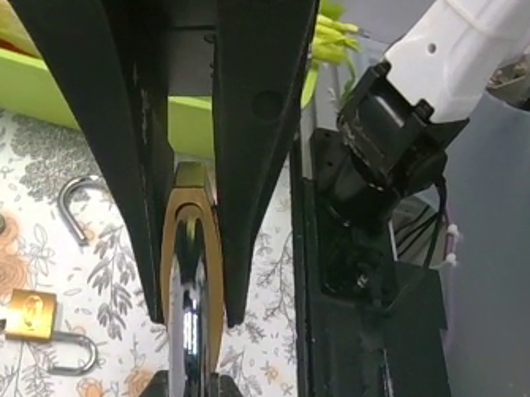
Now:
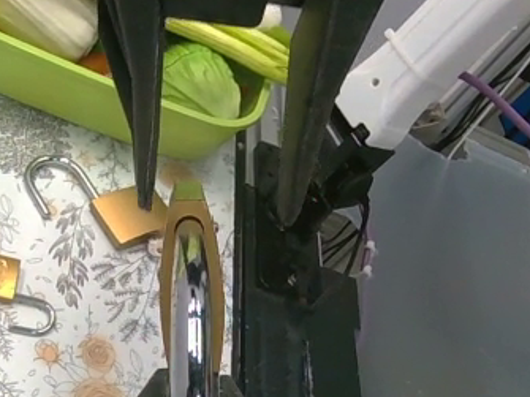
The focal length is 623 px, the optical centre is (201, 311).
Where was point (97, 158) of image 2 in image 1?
hidden
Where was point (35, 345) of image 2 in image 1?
[77, 385]
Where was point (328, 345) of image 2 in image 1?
[410, 352]
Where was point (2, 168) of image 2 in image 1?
[34, 196]
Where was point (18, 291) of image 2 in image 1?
[55, 328]
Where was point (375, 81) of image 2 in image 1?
[432, 47]
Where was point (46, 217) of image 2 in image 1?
[83, 243]
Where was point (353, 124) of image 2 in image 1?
[412, 101]
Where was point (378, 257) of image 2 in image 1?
[463, 242]
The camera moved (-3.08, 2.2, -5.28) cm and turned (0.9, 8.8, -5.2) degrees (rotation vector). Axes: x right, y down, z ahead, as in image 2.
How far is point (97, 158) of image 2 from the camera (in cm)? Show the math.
Same point in image 1: hidden, so can't triangulate
Depth ≈ 58.6 cm
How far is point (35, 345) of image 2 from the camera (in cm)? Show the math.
Same point in image 1: (77, 385)
Lens distortion: small
Without the rotation = (77, 385) rotated by (-0.9, -8.8, 5.2) degrees = (-34, 382)
Shift in x = -34 - 35 = -69 px
Pixels from centre = -34 - 201 = -235 px
Depth = (focal length × move right - pixels from centre × move ahead) / shift = (623 × (-3.08) - (-235) × (-5.28)) / (-69) = (-1918.84 - 1240.8) / (-69) = -3159.64 / (-69) = 45.8 cm
